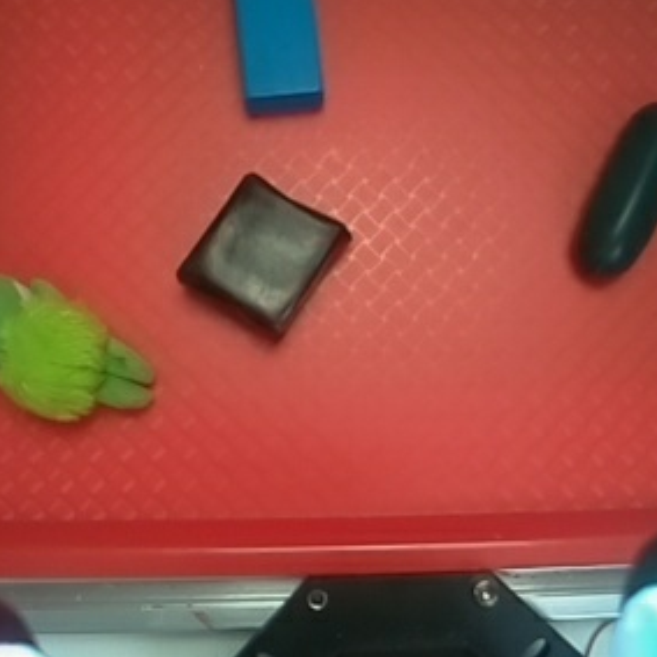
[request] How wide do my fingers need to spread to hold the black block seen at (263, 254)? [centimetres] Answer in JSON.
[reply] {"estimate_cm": 4.1}
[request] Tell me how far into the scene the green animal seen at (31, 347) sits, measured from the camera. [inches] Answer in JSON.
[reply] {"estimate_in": 9.6}
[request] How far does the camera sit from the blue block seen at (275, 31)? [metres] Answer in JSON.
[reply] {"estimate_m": 0.276}
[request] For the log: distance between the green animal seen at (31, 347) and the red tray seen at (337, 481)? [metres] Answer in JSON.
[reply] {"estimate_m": 0.114}
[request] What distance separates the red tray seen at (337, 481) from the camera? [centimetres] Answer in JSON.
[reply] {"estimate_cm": 27.8}
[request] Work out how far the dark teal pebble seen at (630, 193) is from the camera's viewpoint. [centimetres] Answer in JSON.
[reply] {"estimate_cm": 27.1}
